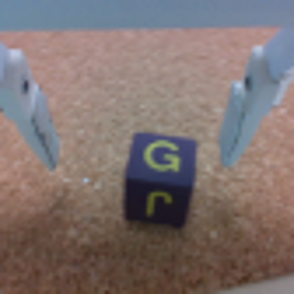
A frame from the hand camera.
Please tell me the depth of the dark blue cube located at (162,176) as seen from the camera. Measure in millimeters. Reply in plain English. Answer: The distance between the lens and the dark blue cube located at (162,176) is 181mm.
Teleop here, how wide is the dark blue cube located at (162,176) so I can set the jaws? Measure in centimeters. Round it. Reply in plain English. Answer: To grasp the dark blue cube located at (162,176), the gripper must open about 3cm.
